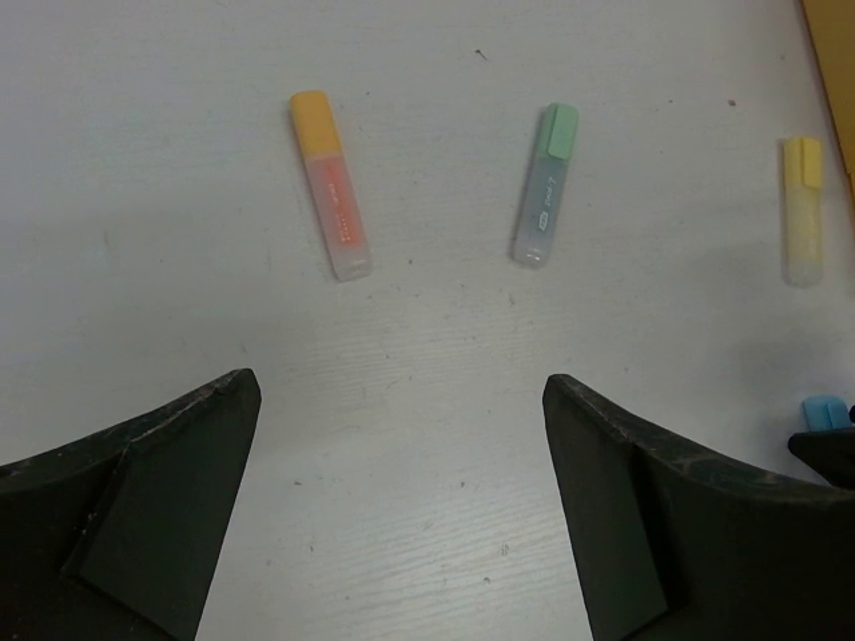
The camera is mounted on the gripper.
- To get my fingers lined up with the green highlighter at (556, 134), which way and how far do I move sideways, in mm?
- Right by 96 millimetres
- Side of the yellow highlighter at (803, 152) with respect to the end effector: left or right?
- Right
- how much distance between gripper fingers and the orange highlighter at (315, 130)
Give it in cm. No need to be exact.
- Approximately 22 centimetres
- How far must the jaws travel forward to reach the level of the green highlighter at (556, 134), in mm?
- Approximately 238 millimetres
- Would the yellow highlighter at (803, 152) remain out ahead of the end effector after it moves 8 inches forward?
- Yes
